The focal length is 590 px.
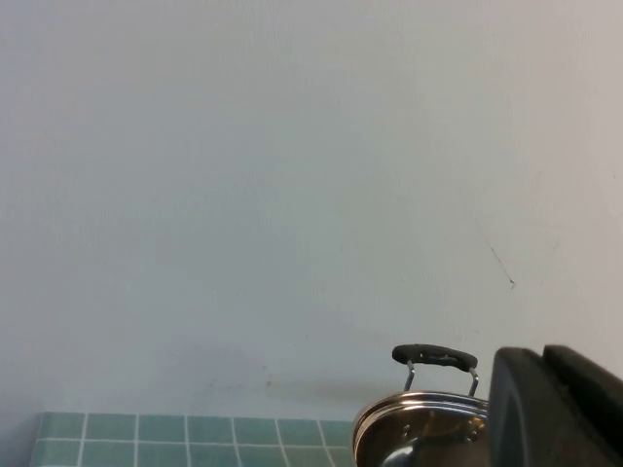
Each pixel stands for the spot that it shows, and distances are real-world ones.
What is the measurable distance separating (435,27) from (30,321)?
18.55 inches

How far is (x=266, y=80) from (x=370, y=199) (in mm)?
159

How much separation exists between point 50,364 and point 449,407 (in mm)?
381

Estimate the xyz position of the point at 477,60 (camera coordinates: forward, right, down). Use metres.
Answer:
(0.578, 0.166, -0.177)

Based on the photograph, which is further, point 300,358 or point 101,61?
point 300,358

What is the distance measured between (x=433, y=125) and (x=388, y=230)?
11.4cm

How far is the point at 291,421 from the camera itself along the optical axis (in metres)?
0.664

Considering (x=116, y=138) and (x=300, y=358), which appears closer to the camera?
(x=116, y=138)

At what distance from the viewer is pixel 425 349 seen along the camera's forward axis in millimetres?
555

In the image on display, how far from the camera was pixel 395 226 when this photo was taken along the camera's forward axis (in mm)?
616

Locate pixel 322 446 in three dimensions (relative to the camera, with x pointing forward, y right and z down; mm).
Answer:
(649, 16, 225)

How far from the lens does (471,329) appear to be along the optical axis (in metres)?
0.679

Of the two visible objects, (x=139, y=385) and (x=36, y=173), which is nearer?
(x=36, y=173)

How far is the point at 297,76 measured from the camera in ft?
1.766

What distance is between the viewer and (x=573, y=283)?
69.3 cm

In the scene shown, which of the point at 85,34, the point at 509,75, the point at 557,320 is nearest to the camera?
the point at 85,34

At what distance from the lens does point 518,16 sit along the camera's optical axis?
57.4 cm

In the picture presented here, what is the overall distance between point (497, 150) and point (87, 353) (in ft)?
1.524

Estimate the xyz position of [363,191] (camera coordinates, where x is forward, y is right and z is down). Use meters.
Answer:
(0.594, 0.056, -0.051)

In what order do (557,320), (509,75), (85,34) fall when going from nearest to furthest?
(85,34) → (509,75) → (557,320)

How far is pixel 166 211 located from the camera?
55.2 cm

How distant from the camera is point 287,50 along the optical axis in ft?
1.735

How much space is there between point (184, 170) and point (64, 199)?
0.108 metres
